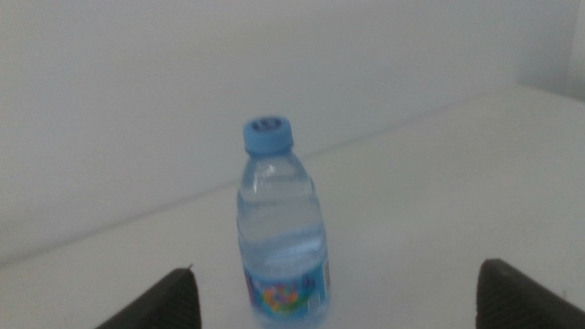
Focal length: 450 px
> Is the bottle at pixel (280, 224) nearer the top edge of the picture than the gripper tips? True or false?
True.
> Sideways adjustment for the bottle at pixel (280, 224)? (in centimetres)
Left: 3.3 centimetres.
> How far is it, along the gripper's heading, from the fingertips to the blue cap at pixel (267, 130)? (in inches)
Approx. 7.2 inches.
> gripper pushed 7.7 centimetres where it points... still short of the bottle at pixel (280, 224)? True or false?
True.
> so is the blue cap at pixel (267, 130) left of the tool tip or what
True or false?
True.
